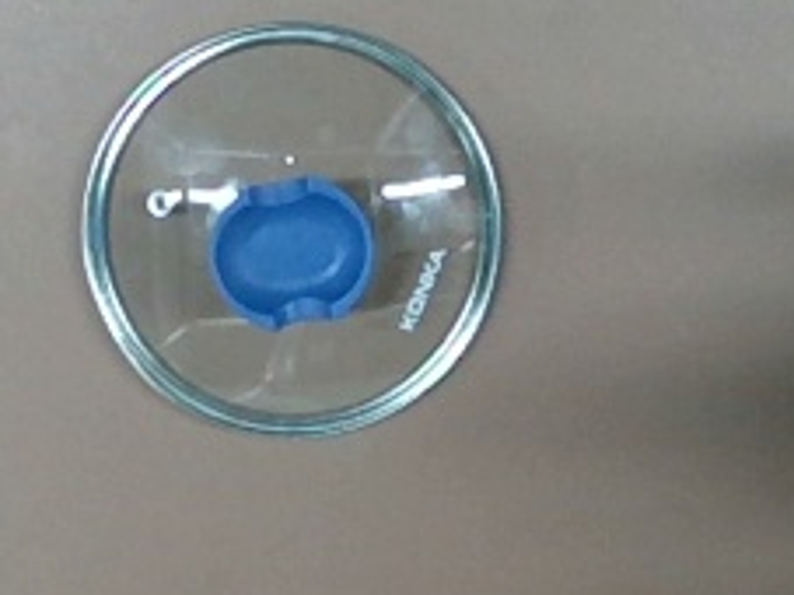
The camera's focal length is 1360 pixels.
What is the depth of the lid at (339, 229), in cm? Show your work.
Physical span ≈ 17.3 cm
Edge pixels: (85, 229), (501, 229)
Span in pixels = 501 - 85 = 416 px
Depth = focal length × physical span / span in pixels = 1360 × 17.3 / 416 = 56.6 cm
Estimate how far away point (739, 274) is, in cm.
57.0
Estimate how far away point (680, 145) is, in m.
0.559
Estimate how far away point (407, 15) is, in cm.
54.9
